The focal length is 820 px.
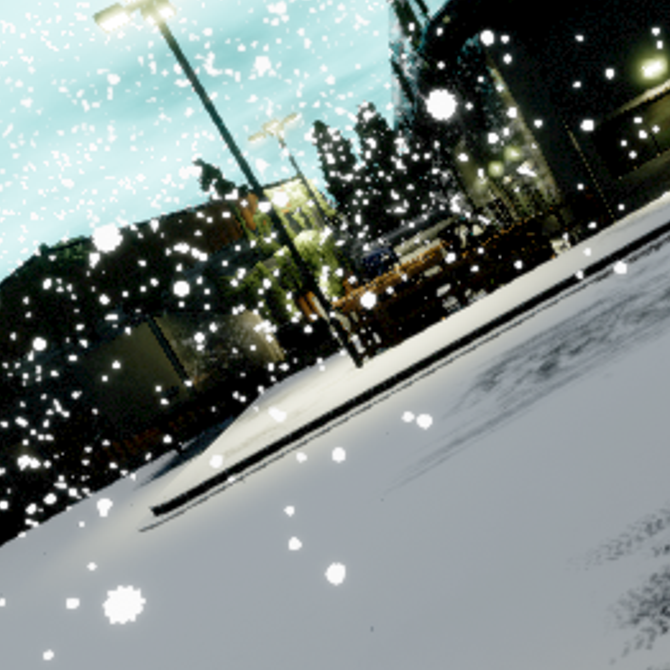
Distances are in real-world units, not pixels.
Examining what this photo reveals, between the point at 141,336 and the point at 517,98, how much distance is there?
40.9 ft

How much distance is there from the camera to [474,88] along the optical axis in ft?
86.3

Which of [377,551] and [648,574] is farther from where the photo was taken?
[377,551]

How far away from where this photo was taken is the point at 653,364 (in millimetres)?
7753

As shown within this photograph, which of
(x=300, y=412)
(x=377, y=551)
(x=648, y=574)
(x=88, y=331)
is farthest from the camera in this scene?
(x=88, y=331)

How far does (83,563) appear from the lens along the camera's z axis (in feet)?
55.0

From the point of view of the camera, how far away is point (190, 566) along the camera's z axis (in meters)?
11.1

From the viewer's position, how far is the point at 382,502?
28.6ft

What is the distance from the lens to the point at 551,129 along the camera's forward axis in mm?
21031

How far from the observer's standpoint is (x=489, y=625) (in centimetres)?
472

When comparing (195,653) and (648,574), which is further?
(195,653)

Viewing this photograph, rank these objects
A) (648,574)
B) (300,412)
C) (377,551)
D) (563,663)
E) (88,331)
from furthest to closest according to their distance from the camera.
(88,331), (300,412), (377,551), (648,574), (563,663)

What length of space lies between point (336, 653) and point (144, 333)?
1992 cm

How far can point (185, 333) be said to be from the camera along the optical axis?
26961 mm

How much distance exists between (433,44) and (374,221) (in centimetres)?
5811

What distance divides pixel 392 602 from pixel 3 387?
126 feet

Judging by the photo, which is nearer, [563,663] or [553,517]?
[563,663]

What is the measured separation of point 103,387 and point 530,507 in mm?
20468

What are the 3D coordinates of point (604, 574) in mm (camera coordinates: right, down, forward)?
(1555, 1381, 4489)

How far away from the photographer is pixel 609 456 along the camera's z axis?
20.2ft

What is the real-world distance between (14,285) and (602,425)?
124ft

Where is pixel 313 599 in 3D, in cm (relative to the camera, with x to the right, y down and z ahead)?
(-14, 224, 704)

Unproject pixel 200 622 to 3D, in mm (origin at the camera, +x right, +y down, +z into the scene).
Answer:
(-1242, 2815, 8341)
